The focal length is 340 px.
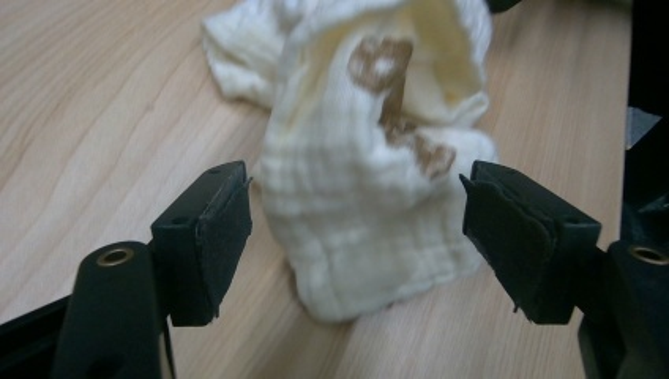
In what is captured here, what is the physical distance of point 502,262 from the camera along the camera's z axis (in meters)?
0.083

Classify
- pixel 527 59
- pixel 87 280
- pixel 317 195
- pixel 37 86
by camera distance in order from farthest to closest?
1. pixel 527 59
2. pixel 37 86
3. pixel 317 195
4. pixel 87 280

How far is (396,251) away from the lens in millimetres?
122

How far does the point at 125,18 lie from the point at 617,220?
0.920ft

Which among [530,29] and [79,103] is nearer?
[79,103]

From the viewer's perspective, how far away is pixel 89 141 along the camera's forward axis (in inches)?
5.54

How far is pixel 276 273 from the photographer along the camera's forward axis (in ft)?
0.440

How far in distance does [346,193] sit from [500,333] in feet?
0.316

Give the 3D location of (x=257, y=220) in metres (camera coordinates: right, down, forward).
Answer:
(-0.031, 0.012, 0.140)

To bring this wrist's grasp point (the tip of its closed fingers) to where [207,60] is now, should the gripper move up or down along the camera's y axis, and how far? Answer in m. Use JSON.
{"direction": "up", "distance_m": 0.067}

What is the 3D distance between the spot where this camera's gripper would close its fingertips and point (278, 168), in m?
0.029

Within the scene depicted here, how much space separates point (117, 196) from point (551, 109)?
0.241 metres

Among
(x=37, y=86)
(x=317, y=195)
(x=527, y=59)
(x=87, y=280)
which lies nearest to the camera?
(x=87, y=280)

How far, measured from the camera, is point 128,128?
14.7 cm

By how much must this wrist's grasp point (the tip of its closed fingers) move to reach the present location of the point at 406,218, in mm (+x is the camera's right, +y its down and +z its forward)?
(15, 8, 5)

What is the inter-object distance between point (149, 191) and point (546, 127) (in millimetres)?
217

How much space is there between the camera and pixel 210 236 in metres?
0.073

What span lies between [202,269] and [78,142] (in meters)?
0.111

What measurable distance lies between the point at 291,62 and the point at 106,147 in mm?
92

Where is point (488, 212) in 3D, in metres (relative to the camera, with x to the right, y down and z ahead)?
(0.040, 0.006, 0.088)

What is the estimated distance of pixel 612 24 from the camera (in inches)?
10.93

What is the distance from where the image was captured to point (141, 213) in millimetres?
133

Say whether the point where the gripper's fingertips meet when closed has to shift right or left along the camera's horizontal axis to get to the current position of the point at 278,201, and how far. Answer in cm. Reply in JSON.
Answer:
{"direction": "left", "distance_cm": 2.8}

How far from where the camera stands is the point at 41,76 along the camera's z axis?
149 mm

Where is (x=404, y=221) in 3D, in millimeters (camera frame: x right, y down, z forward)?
(24, 11, 118)

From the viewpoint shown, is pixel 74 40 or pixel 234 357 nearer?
pixel 234 357
